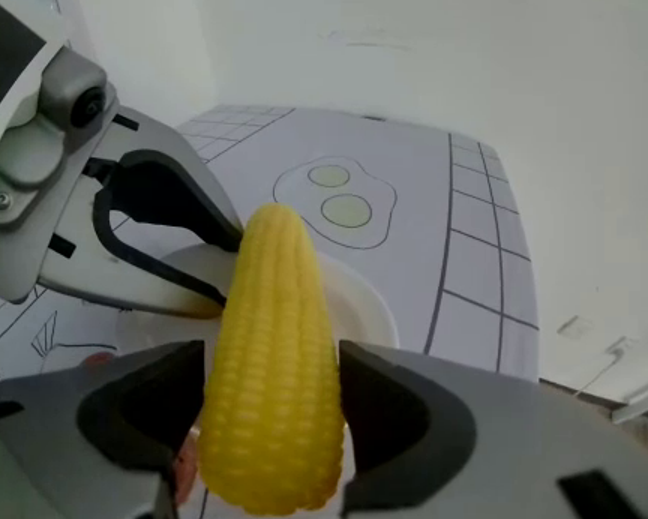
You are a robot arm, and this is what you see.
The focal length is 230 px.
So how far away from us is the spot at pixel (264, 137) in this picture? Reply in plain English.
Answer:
Around 0.310 m.
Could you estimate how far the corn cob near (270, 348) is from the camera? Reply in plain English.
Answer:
That's 0.075 m.
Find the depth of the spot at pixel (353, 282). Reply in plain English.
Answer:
The camera is 0.143 m from the spot at pixel (353, 282).
